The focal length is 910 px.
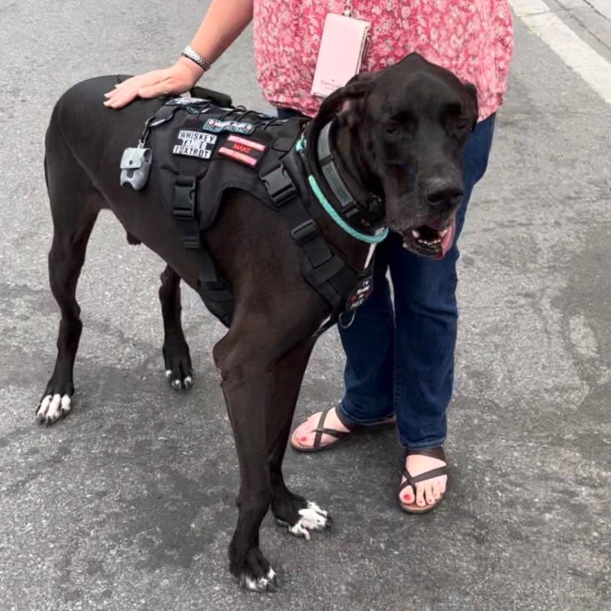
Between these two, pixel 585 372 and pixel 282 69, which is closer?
pixel 282 69

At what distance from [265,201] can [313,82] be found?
35 centimetres

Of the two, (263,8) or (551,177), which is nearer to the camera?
(263,8)

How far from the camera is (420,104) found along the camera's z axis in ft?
6.91

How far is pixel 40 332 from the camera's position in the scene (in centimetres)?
383

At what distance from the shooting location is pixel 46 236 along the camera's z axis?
4.51 metres

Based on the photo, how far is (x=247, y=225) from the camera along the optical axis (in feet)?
8.19

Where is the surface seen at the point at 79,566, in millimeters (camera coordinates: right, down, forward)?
(-682, 790, 2757)

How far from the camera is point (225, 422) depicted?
3.38m

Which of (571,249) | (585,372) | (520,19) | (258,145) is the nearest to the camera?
(258,145)

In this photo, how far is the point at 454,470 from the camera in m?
3.18

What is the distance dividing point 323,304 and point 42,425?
1429 mm

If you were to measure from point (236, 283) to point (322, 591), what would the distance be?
3.10 ft

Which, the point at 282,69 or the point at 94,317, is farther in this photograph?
the point at 94,317

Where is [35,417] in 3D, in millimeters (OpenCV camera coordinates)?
(-996, 414, 3364)

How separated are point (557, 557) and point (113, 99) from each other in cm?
196

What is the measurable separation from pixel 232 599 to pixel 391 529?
1.89ft

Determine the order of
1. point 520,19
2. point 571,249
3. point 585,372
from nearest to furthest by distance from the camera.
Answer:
1. point 585,372
2. point 571,249
3. point 520,19

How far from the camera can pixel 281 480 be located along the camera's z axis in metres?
2.92

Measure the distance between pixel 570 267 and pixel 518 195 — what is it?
0.77 metres

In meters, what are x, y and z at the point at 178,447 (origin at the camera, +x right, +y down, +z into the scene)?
(-0.45, 0.50, 3.25)

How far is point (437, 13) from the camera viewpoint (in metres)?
2.36

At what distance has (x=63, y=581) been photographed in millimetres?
2704
